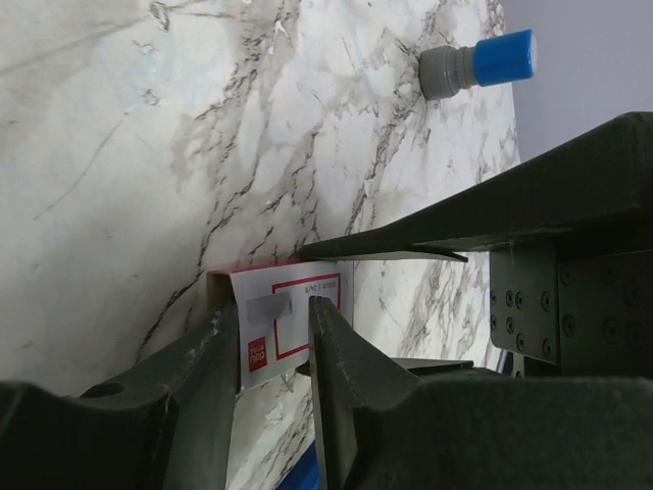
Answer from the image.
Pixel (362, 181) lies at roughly 230 millimetres from the camera.
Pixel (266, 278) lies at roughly 155 millimetres from the camera.
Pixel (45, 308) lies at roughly 100 millimetres from the camera.
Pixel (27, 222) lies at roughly 97 millimetres from the camera.
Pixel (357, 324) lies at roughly 228 millimetres from the camera.
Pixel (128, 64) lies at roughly 118 millimetres from the camera.
